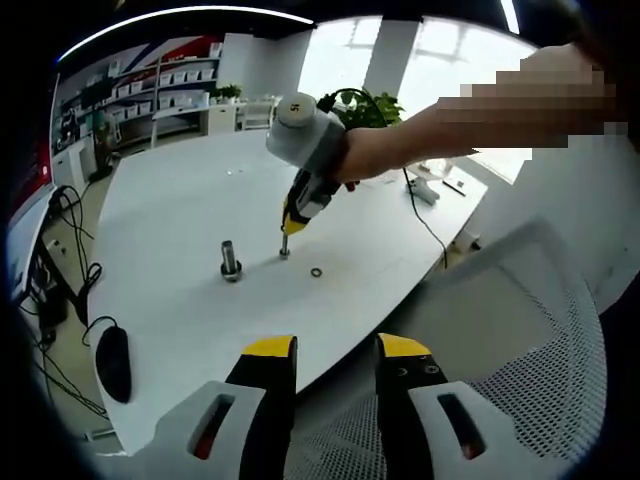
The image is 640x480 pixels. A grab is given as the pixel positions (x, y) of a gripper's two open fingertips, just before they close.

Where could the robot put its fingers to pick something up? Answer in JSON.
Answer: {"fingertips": [[213, 262], [245, 257]]}

